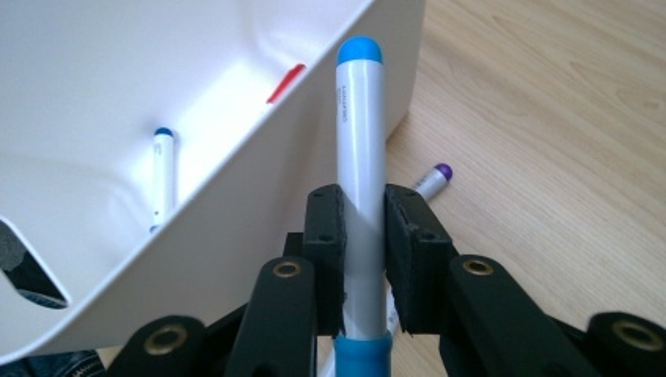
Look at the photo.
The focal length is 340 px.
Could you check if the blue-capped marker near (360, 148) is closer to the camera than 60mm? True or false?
False
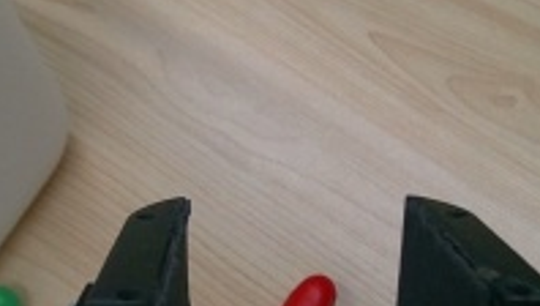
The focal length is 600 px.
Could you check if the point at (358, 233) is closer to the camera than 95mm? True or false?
False
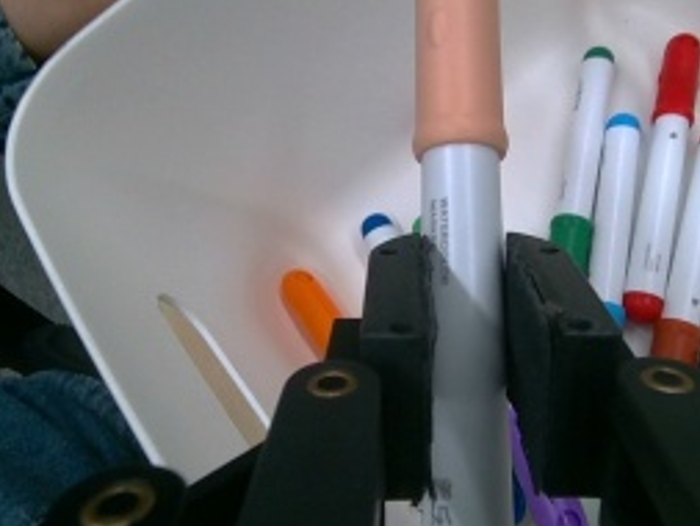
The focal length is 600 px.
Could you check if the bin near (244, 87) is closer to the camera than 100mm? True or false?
False
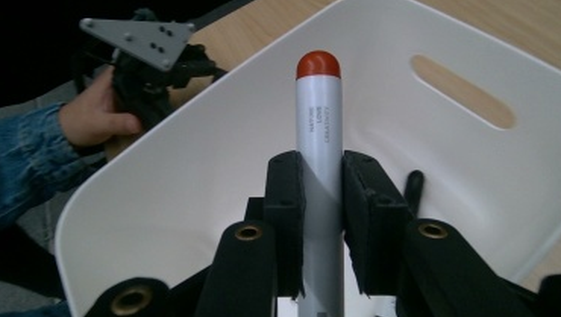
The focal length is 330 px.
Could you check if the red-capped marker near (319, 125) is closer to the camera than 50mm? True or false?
False
